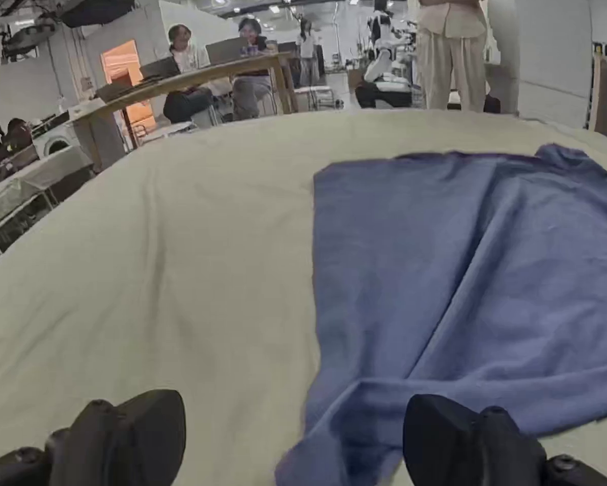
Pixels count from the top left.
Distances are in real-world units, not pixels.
- pixel (91,61) / pixel (145,187) distance: 767.0cm.
- measured depth of pixel (169,308): 23.5cm.
- depth to pixel (111,138): 208.8cm.
